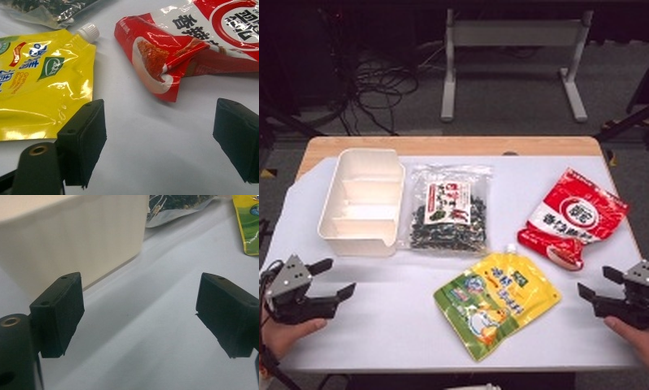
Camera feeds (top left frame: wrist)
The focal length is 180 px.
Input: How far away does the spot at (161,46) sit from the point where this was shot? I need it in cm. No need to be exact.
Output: 15 cm
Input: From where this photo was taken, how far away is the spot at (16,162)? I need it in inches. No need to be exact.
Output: 6 in
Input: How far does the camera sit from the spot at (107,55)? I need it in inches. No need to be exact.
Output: 8 in
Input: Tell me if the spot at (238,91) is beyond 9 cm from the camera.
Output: yes
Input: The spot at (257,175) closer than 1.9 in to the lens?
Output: no
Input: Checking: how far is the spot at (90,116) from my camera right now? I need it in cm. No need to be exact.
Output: 8 cm
